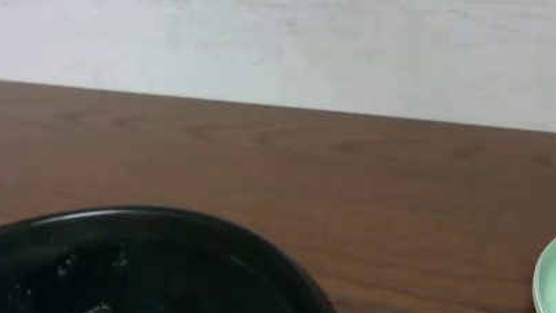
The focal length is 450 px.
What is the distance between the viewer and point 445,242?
0.37m

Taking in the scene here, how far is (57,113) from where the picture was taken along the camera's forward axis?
2.211 feet

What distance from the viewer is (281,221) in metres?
0.41

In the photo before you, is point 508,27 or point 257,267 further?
point 508,27

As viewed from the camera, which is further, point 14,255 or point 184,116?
point 184,116

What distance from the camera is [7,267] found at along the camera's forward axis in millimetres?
376

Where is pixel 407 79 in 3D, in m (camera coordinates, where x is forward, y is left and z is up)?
(0.575, -0.170, 0.099)

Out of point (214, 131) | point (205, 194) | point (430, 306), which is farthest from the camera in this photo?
point (214, 131)

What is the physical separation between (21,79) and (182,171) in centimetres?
46.8

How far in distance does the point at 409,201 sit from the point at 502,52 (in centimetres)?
23.9

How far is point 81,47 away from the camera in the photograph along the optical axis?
2.441 ft

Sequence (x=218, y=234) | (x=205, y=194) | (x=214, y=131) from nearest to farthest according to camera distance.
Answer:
(x=218, y=234), (x=205, y=194), (x=214, y=131)

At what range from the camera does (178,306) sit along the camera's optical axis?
324 mm

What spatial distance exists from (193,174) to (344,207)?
172 mm

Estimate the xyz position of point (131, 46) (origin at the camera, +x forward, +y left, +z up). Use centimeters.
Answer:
(70.8, 21.2, 16.1)

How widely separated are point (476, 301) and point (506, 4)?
35.7 cm

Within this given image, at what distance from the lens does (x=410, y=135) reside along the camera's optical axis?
0.55m

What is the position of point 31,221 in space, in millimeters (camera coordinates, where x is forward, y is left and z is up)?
(404, 204, -56)

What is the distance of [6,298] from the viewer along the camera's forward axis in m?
0.35

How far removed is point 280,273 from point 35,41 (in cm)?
63.3

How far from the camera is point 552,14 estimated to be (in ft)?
1.58

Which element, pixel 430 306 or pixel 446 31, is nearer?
pixel 430 306

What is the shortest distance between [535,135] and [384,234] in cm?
28.9
